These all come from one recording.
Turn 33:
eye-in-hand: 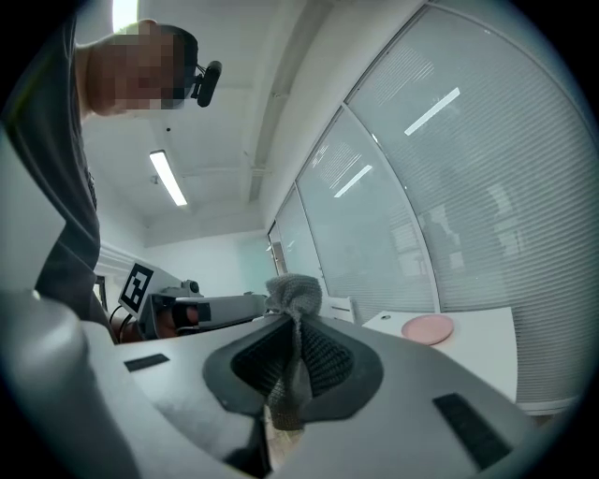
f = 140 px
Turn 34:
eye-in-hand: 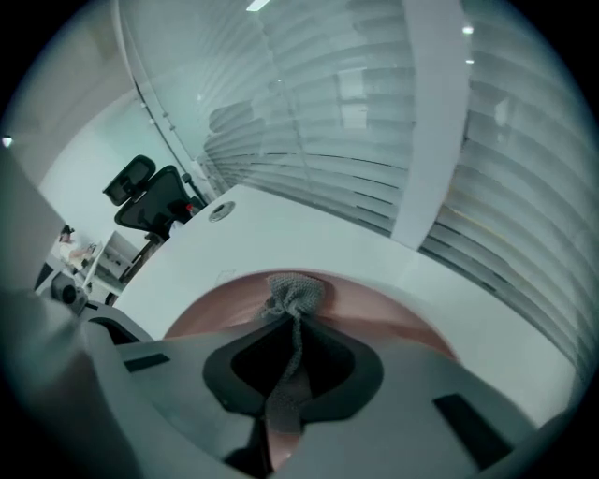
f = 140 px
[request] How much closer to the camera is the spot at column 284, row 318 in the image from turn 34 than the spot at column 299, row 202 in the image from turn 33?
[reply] 5.5 ft.
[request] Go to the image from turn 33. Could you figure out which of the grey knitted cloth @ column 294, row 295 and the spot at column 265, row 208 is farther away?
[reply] The spot at column 265, row 208.
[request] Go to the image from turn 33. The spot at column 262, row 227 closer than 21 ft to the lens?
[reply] Yes.
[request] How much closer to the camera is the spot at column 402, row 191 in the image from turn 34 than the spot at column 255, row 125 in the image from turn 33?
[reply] 5.1 ft.
